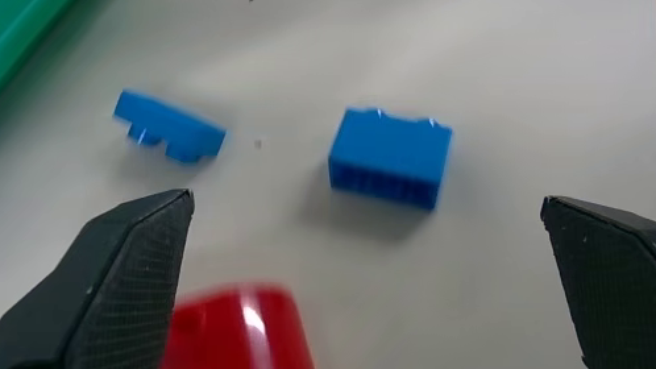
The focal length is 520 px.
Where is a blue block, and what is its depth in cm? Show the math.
Position in the image: (387, 157)
Endpoints: (333, 143), (444, 168)
Size in pixels = √((444 − 333)² + (168 − 143)²) = 114 px
Physical size ≈ 3.3 cm
Depth = focal length × physical size / size in pixels = 520 × 3.3 / 114 = 15.1 cm
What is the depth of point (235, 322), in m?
0.12
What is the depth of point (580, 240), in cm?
8.9
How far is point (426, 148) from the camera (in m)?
0.15
